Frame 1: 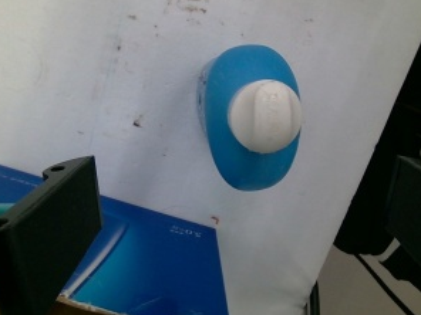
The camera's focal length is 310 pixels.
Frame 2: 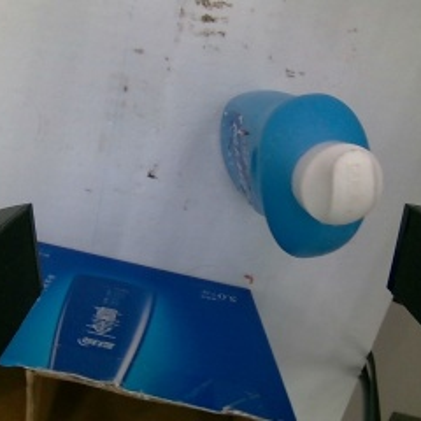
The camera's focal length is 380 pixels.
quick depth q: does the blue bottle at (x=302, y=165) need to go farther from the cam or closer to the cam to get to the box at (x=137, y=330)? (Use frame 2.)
farther
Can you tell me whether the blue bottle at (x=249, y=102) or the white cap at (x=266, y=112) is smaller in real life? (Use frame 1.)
white cap
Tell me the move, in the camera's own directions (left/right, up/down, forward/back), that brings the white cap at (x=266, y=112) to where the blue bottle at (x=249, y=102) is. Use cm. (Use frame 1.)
0.7 left, 0.5 up, 0.2 forward
